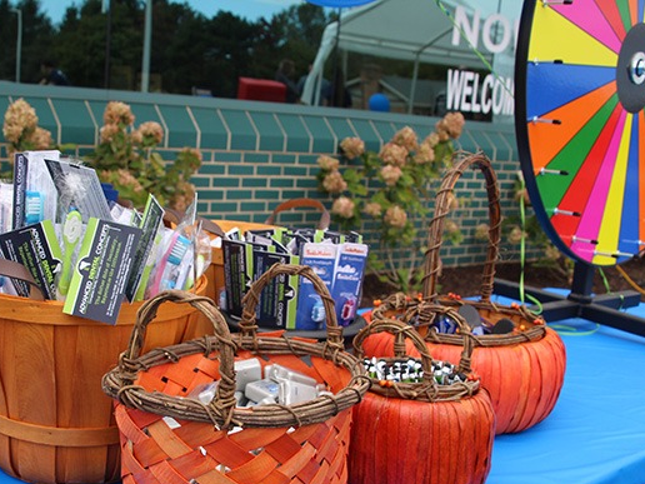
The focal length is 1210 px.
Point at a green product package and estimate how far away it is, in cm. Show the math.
Pixel: (101, 270)
Endpoints: (88, 318), (115, 224)
Span in pixels = sqrt((115 - 88)^2 + (318 - 224)^2) = 98 px
True span: about 9.3 cm
Depth = focal length * true span / span in pixels = 1210 * 9.3 / 98 = 114.8 cm
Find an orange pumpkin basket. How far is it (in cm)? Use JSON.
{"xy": [228, 450], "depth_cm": 106.2}
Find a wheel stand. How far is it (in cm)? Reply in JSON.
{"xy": [594, 307], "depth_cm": 212.0}
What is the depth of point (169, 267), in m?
1.240
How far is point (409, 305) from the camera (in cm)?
152.5
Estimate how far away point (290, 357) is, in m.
1.284
